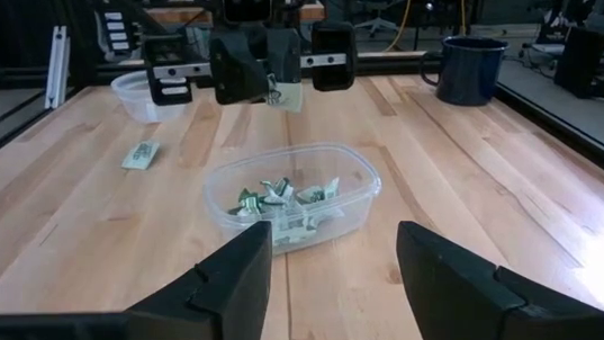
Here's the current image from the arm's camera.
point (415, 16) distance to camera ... 3510 mm
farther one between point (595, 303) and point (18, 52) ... point (18, 52)
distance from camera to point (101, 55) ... 699 mm
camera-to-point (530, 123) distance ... 510 mm
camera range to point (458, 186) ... 379 mm
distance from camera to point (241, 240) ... 90 mm
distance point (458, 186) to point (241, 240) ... 340 mm
